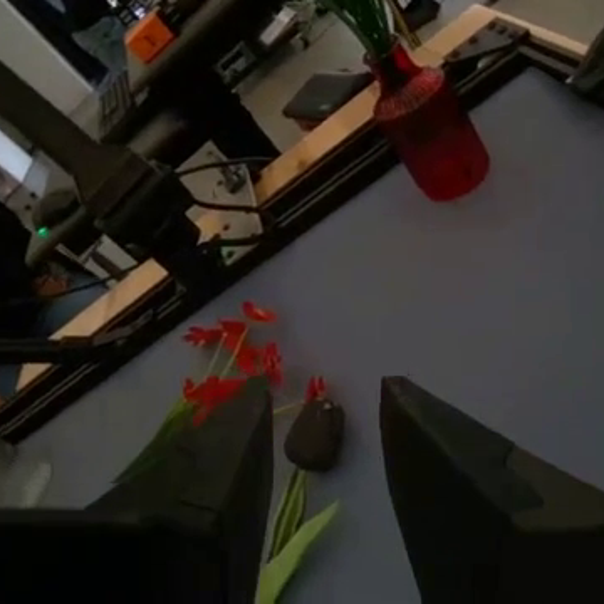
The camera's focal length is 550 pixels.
| lateral and vertical TCP move to the red vase located at (425, 123) (inches) | right 4 / up 2 |
| the red vase located at (425, 123) along-axis offset from the jaw tips (inches) | 12 |
